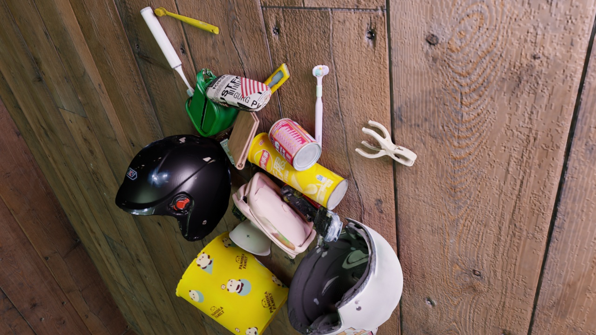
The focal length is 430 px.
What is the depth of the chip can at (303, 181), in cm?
87.2
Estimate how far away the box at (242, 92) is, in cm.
84.4
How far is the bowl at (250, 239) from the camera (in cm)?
111.4
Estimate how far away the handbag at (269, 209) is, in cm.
88.4
